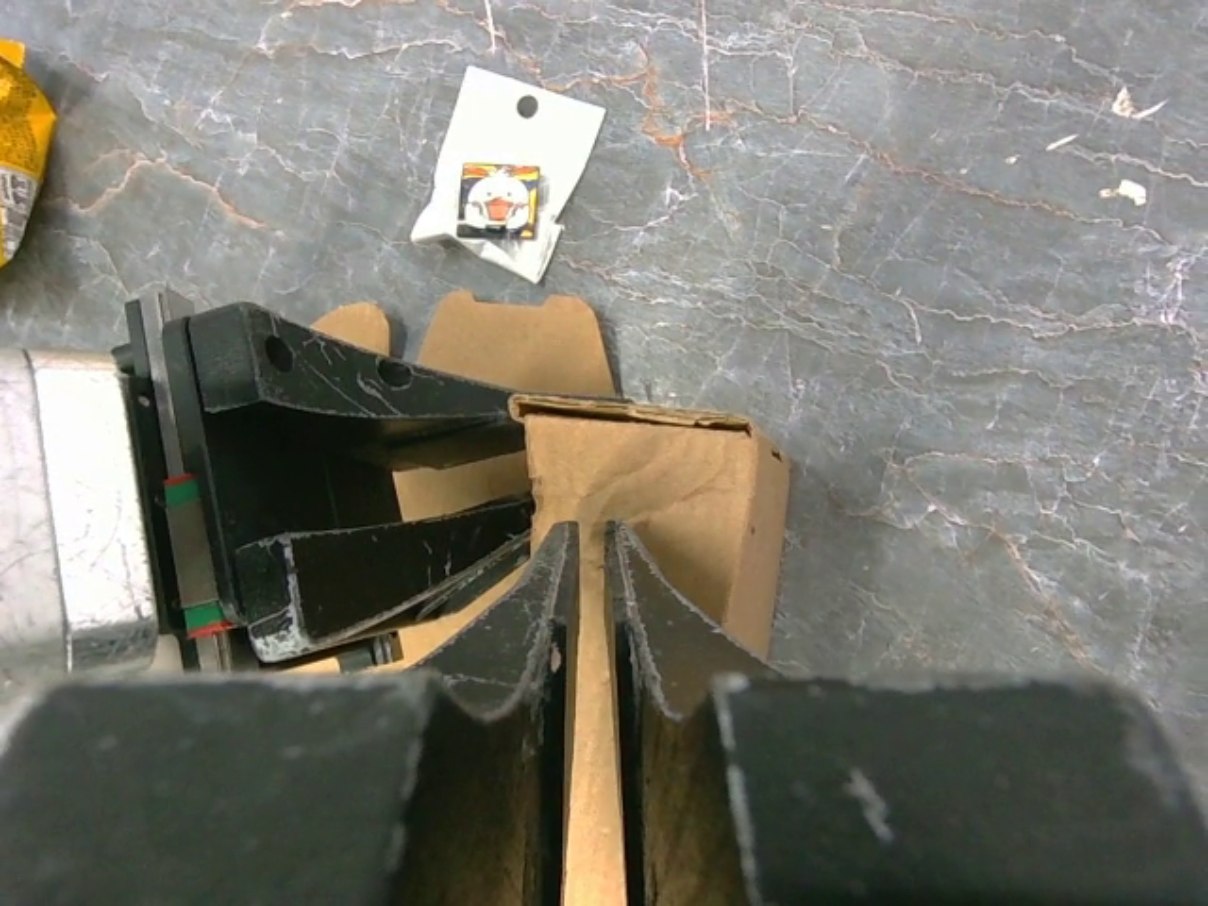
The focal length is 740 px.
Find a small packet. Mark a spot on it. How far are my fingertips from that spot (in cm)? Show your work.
Where the fingertips would meet: at (589, 544), depth ≈ 14.9 cm
Small packet: at (518, 146), depth ≈ 25.5 cm
Ahead = object depth - fingertip depth = 25.5 - 14.9 = 10.6 cm
Right of the fingertips ≈ -2.6 cm
Down from the fingertips ≈ -12.5 cm
Total distance = √(ahead² + right² + down²) = √(10.6² + (-2.6)² + (-12.5)²) = 16.6 cm
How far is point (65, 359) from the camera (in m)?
0.090
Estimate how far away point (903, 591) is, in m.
0.210
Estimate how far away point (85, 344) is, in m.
0.320
